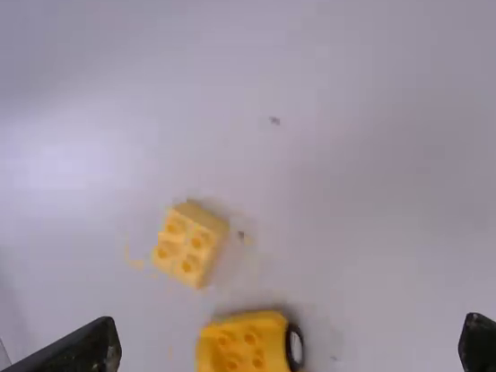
Prompt: Could you tell me the side and height adjustment to line the gripper up with the car?
Response: left by 2.0 cm and down by 9.2 cm

Prompt: Left of the end effector or right of it, where's the studded block?
Response: left

Prompt: The studded block — depth?
Response: 19.0 cm

Prompt: Camera distance of the car?
Response: 19.6 cm

